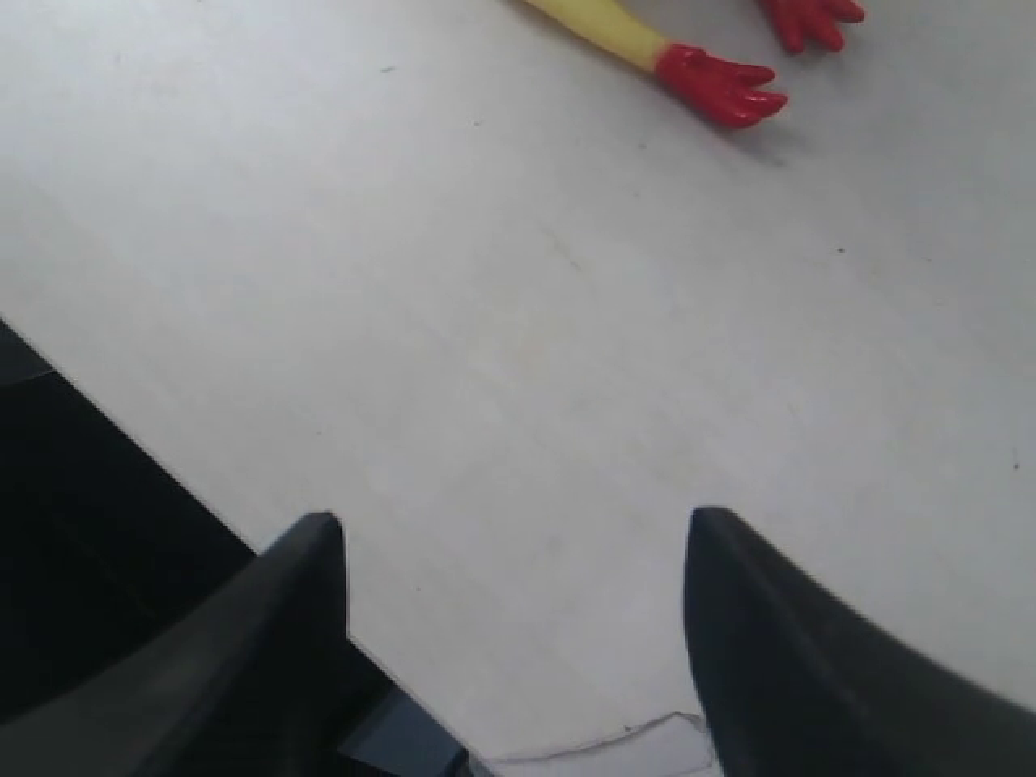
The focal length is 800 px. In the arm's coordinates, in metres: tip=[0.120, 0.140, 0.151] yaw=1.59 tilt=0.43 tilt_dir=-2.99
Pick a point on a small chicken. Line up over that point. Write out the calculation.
Small chicken: at (721, 89)
Where the gripper would land: (532, 475)
Gap right in the picture ≈ 0.064 m
Gap up in the picture ≈ 0.138 m
Picture right, in the arm's axes = (cos(yaw), sin(yaw)) = (cos(1.59), sin(1.59)) = (-0.019, 1.000)
Picture up, in the arm's axes = (-sin(yaw), cos(yaw)) = (-1.000, -0.019)
Move = gap right · picture right + gap up · picture up = 0.064 · (-0.019, 1.000) + 0.138 · (-1.000, -0.019) = (-0.139, 0.061) m
New position = tip + move = (0.120, 0.140) + (-0.139, 0.061) = (-0.019, 0.201) m
Distance to move = √((-0.139)² + 0.061²) = 0.152 m
Lined up before the move (within 0.02 m)? 0.152 ≥ 0.02, so no
